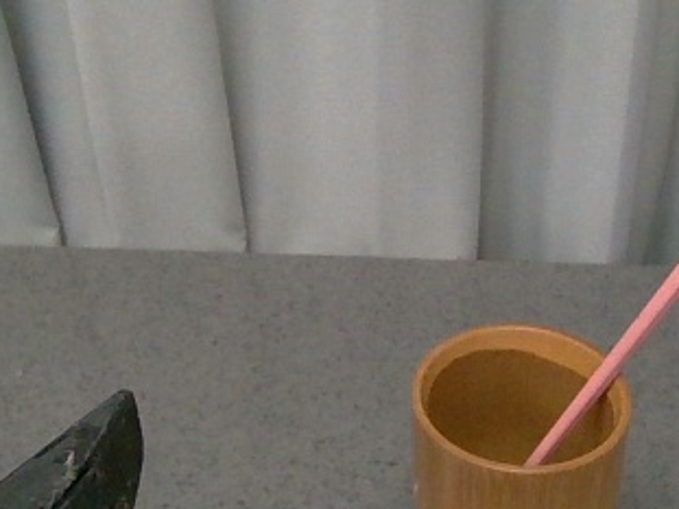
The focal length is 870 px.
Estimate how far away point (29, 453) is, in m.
0.476
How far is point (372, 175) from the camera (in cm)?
61.1
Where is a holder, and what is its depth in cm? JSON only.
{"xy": [516, 505], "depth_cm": 30.3}
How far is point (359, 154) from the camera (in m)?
0.606
